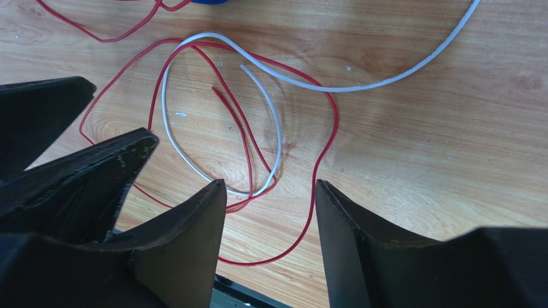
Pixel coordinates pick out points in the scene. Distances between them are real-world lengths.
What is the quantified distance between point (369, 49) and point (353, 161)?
0.060m

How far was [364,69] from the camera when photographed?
0.121 meters

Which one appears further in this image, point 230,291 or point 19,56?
point 230,291

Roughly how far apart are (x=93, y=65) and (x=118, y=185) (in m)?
0.117

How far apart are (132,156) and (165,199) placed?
0.150 m

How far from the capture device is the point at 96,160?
110 millimetres

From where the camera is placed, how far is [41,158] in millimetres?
318

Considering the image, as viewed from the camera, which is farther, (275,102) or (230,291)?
(230,291)

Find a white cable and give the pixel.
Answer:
[177,148]

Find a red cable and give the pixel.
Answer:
(316, 167)

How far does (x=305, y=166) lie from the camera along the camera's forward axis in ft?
0.550

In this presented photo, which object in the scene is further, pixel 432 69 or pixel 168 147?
pixel 168 147

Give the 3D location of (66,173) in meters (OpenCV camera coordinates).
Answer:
(-0.076, 0.008, 0.102)

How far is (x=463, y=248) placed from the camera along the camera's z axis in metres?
0.038

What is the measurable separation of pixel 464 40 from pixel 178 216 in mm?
120

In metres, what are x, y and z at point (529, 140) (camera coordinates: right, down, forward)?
(0.104, -0.005, 0.110)

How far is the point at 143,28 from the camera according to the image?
0.159 meters

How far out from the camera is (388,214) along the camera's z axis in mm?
162

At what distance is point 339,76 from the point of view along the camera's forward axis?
12.7 cm
